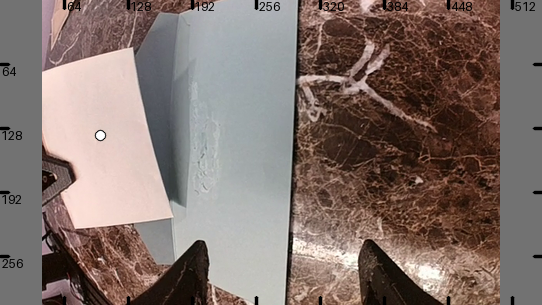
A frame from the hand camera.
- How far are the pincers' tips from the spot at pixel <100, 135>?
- It measures 5.9 inches.
